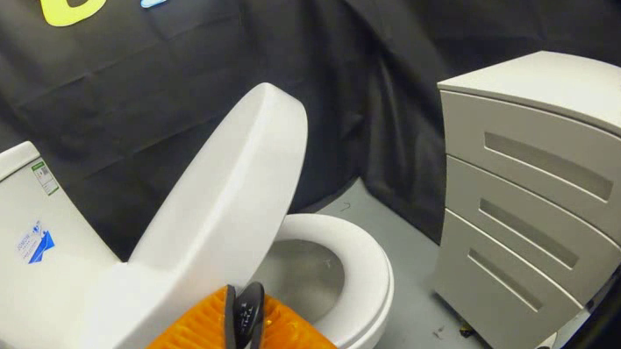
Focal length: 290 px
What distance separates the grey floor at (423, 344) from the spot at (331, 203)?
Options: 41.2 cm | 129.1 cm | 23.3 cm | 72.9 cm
72.9 cm
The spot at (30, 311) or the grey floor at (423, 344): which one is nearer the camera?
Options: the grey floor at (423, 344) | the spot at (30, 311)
the spot at (30, 311)
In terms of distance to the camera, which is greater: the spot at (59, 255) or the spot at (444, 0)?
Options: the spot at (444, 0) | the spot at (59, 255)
the spot at (444, 0)
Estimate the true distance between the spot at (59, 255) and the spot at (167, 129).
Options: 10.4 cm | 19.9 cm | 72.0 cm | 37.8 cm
72.0 cm
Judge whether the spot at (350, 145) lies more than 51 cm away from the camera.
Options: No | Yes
Yes
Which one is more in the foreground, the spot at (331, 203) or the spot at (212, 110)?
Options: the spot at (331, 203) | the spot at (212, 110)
the spot at (212, 110)
